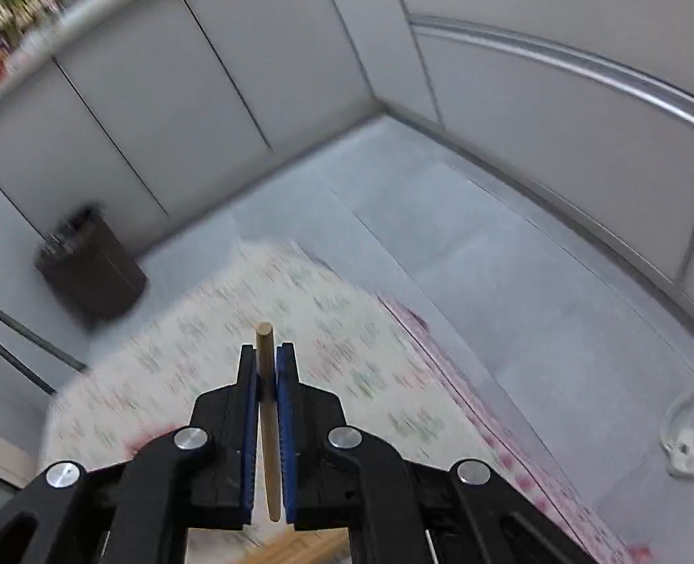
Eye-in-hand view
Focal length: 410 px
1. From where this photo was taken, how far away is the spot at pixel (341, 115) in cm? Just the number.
130.7
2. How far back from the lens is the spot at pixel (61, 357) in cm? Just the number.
69.7
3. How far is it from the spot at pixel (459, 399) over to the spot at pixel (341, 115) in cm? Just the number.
114.2
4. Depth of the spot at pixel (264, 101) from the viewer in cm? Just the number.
115.9
